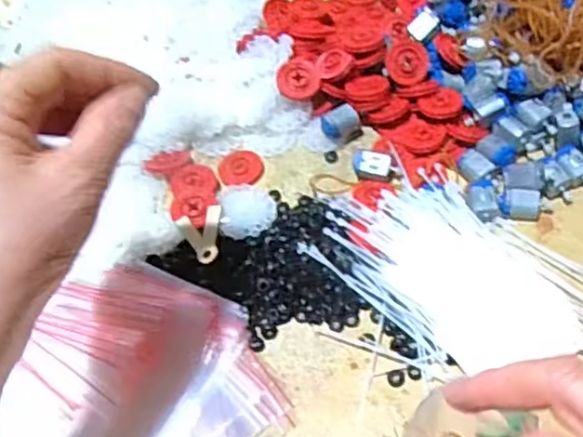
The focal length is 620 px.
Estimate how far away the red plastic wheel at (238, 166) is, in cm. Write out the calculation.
Opposite edges: (217, 168), (264, 168)
Physical size ≈ 3.5 cm
Size in pixels = 264 − 217 = 47 px
Depth = focal length × physical size / size in pixels = 620 × 3.5 / 47 = 46.2 cm
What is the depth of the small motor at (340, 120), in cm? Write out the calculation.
Opposite edges: (323, 132), (359, 116)
Physical size ≈ 3.0 cm
Size in pixels = √((359 − 323)² + (132 − 116)²) = 39 px
Depth = focal length × physical size / size in pixels = 620 × 3.0 / 39 = 47.7 cm
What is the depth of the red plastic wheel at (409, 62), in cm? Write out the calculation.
Opposite edges: (406, 37), (406, 87)
Physical size ≈ 3.8 cm
Size in pixels = 87 − 37 = 50 px
Depth = focal length × physical size / size in pixels = 620 × 3.8 / 50 = 47.1 cm
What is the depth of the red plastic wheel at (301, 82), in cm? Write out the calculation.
Opposite edges: (276, 80), (321, 80)
Physical size ≈ 3.4 cm
Size in pixels = 321 − 276 = 45 px
Depth = focal length × physical size / size in pixels = 620 × 3.4 / 45 = 46.8 cm
